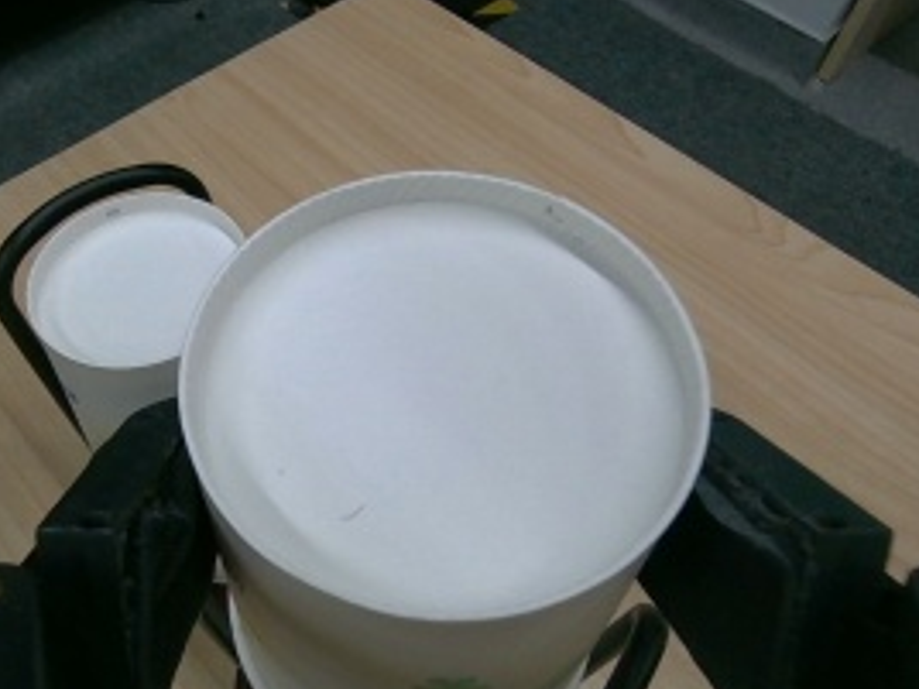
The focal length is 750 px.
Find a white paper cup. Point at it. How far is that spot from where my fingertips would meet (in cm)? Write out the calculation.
Where the fingertips would meet: pixel (421, 440), depth: about 11.2 cm
White paper cup: pixel (128, 265), depth: about 17.9 cm
Ahead = object depth - fingertip depth = 17.9 - 11.2 = 6.7 cm
Right of the fingertips: about -6.5 cm
Down from the fingertips: about -3.8 cm
Straight-line distance = sqrt(ahead^2 + right^2 + down^2) = sqrt(6.7^2 + (-6.5)^2 + (-3.8)^2) = 10.1 cm
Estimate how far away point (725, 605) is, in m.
0.08
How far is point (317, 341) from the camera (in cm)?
8.8
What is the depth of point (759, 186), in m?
1.17
